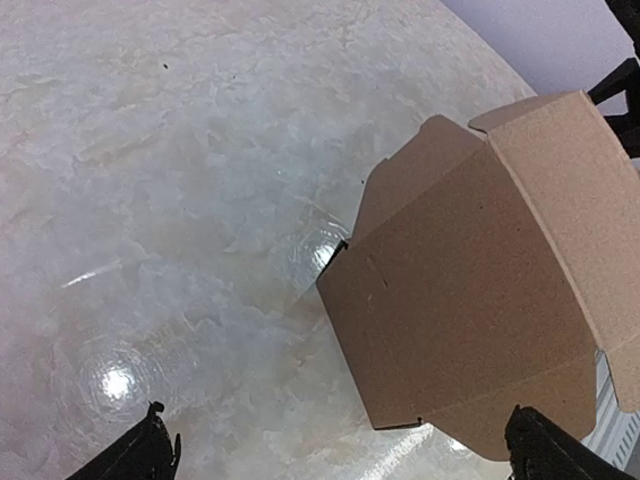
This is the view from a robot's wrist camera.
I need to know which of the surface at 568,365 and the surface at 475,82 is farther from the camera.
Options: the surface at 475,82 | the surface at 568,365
the surface at 475,82
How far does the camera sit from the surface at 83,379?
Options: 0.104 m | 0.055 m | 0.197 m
0.197 m
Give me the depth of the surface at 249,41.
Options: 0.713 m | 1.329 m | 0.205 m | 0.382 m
0.382 m
